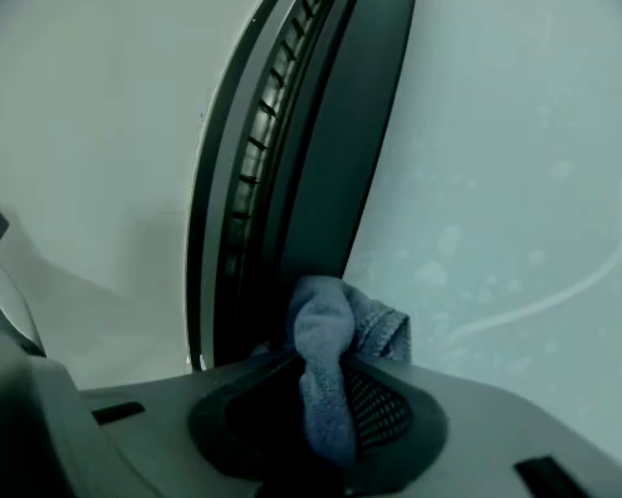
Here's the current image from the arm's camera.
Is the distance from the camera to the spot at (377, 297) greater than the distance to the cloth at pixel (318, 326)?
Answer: Yes
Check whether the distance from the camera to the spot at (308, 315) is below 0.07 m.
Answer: No
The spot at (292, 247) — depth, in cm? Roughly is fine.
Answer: Approximately 11 cm
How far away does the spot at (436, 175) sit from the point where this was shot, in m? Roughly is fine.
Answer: Approximately 0.09 m
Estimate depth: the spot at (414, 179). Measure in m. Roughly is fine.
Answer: Approximately 0.10 m
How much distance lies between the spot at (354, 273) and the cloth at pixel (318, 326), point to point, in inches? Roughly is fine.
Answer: Approximately 2 in
